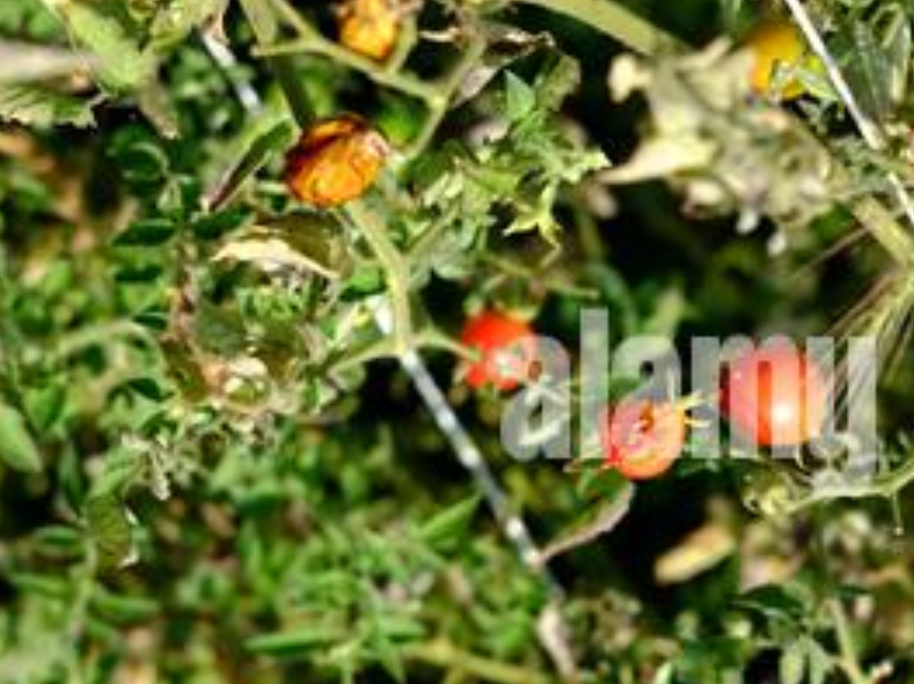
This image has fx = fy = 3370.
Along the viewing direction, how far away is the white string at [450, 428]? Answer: about 0.881 metres
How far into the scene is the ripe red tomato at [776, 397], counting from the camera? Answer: about 0.785 metres
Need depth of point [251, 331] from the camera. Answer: about 0.750 metres
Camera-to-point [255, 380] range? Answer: about 0.737 metres
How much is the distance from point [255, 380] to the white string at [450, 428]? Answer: about 0.148 metres
